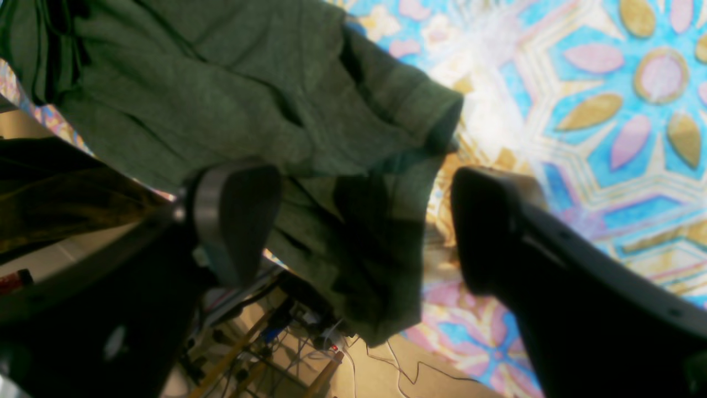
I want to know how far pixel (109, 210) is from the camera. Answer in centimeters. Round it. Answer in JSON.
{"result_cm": 83}
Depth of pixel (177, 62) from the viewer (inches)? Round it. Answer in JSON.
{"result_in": 7}
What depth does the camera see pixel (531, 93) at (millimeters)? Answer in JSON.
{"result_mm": 110}
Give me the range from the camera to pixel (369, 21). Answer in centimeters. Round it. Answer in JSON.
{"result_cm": 13}
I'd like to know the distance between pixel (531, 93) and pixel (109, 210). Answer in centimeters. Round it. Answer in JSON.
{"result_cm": 103}
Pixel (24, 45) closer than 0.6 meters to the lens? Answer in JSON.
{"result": true}
